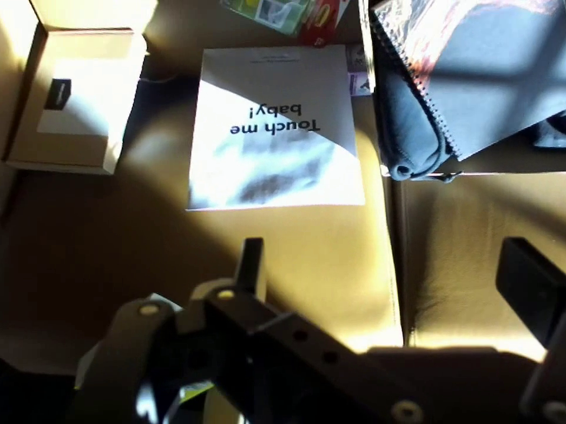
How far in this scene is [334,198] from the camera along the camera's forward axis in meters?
0.551

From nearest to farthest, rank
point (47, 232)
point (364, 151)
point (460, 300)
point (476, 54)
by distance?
1. point (476, 54)
2. point (460, 300)
3. point (364, 151)
4. point (47, 232)

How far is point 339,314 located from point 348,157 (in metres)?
0.206

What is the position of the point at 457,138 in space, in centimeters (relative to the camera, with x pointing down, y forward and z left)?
(-8.6, 49.6, -20.4)

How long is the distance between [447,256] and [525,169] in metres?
0.141

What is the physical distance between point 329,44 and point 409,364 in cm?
67.5

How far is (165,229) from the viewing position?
0.611 m

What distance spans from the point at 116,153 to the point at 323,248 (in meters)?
0.343

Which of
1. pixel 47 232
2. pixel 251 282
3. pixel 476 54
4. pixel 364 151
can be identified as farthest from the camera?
pixel 47 232

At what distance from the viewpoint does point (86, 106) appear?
67.2 cm

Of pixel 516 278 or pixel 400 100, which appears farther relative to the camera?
pixel 400 100

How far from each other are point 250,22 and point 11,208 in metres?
0.473

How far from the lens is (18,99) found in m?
0.709

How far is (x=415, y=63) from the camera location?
1.433 feet

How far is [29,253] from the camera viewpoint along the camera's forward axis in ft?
2.138

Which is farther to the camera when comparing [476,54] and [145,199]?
[145,199]

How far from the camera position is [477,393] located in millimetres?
83

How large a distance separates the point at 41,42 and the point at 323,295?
0.632 m

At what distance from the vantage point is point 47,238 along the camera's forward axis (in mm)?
653

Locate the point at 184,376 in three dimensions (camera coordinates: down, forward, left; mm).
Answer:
(43, 115, 26)

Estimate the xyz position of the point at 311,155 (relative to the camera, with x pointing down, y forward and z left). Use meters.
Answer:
(-0.076, 0.581, -0.038)

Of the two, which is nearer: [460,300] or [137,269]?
[460,300]

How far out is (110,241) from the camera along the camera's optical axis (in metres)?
0.626
